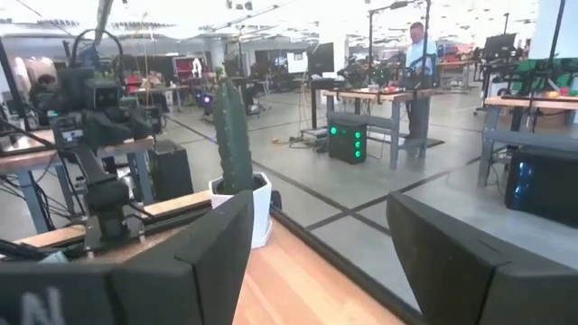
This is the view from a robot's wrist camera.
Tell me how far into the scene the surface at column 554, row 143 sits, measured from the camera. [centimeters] About 227.5 centimeters.
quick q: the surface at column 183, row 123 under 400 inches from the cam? Yes.
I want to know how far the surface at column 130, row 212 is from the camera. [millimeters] About 737 millimeters.
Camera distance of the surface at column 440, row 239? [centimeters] About 7.0 centimeters.
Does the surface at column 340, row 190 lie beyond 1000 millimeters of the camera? Yes.
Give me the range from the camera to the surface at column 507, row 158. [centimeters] About 257.3 centimeters.
